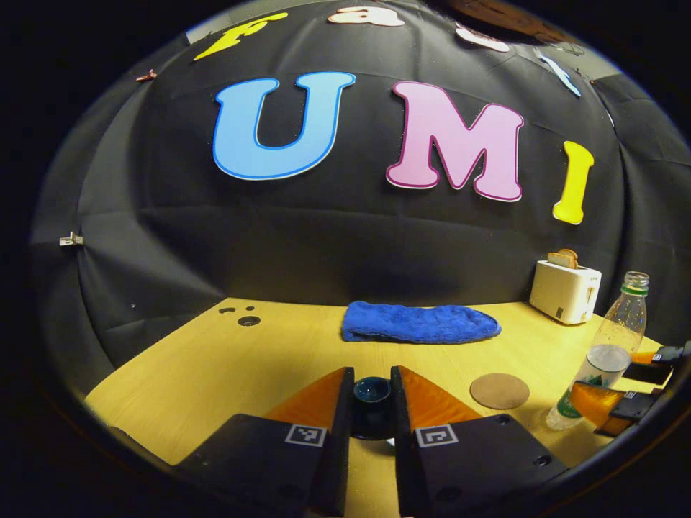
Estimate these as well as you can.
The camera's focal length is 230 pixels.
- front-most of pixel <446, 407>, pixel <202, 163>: pixel <446, 407>
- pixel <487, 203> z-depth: 33.7 cm
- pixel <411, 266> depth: 38.4 cm
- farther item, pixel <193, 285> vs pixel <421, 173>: pixel <193, 285>
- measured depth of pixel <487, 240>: 36.2 cm
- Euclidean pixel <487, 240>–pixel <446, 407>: 37.9 cm
